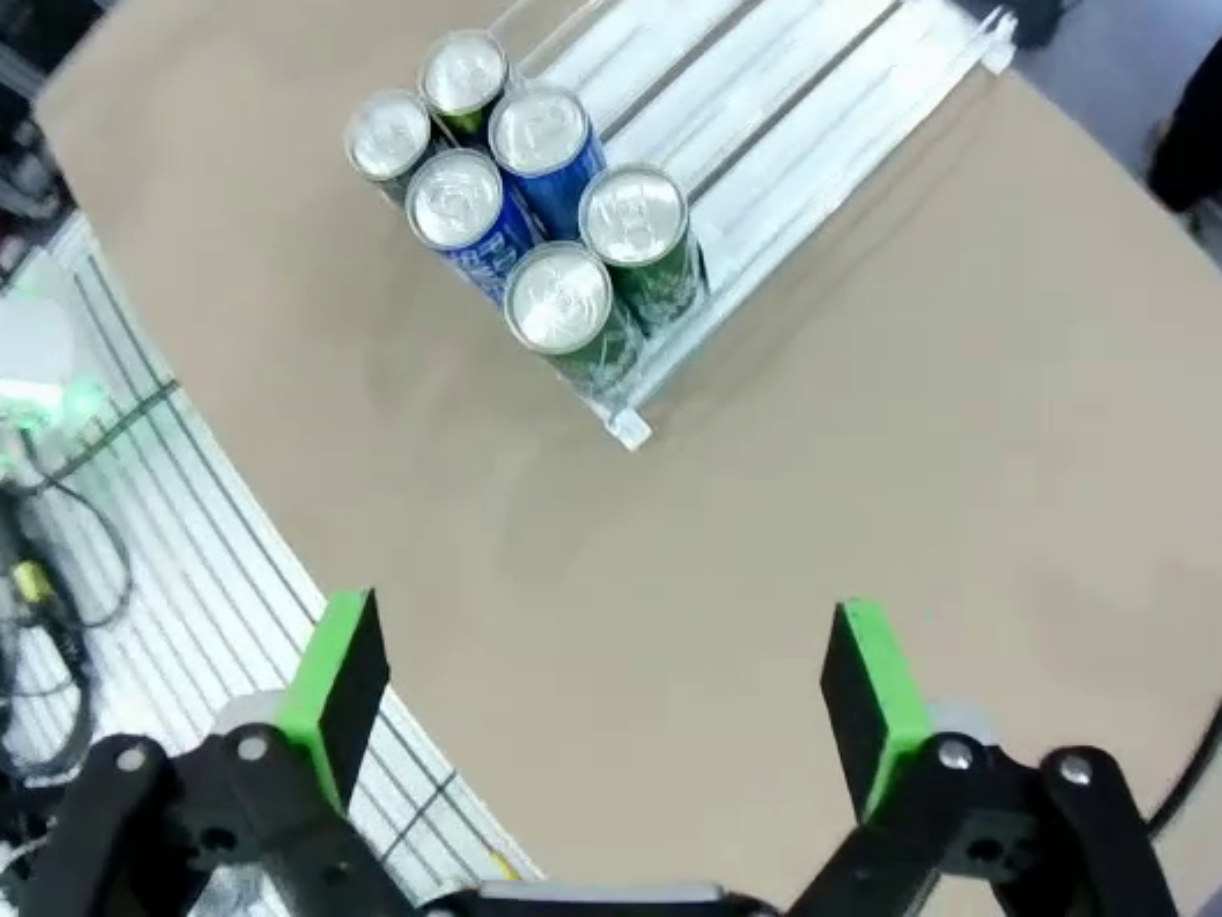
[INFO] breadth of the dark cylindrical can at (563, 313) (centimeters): 4.7
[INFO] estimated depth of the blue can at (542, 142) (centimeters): 40.4
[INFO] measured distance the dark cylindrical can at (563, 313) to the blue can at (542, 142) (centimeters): 9.0
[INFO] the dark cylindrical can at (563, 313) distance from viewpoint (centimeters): 38.6
